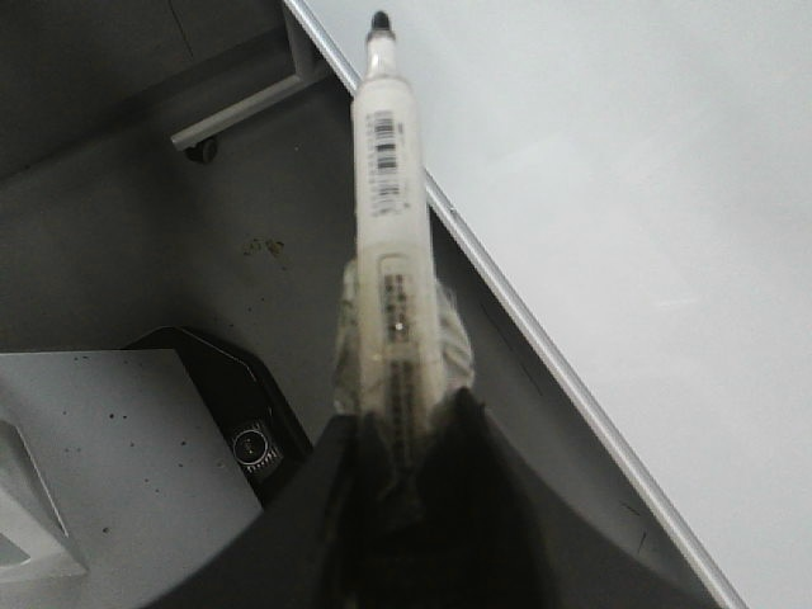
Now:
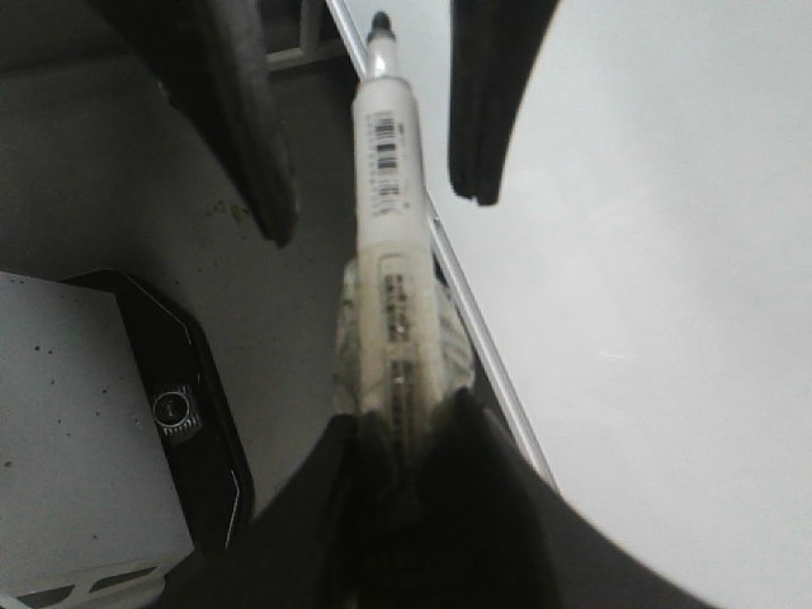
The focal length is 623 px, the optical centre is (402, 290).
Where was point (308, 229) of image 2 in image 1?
[343, 246]
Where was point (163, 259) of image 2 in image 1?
[213, 306]
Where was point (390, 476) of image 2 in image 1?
on the gripper
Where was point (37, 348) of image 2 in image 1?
[111, 416]
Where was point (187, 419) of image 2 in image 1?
[267, 453]
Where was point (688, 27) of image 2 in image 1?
out of view
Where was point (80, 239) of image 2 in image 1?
[134, 304]
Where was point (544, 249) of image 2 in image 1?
[567, 214]
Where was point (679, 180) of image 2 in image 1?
[687, 113]
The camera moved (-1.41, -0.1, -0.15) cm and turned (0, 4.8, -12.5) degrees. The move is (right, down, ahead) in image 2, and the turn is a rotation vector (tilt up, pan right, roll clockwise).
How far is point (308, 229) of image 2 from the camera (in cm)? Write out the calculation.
Same point in image 1: (343, 246)
Lens distortion: small
Corrected for the turn = (343, 246) rotated by (0, -4.8, 12.5) degrees = (301, 228)
Shift in x = 301 - 308 = -7 px, too small to triangulate
Depth: about 117.8 cm
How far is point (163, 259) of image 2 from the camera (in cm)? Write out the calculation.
Same point in image 1: (213, 306)
Lens distortion: small
Corrected for the turn = (213, 306) rotated by (0, -4.8, 12.5) degrees = (156, 258)
Shift in x = 156 - 163 = -7 px, too small to triangulate
Depth: about 111.6 cm
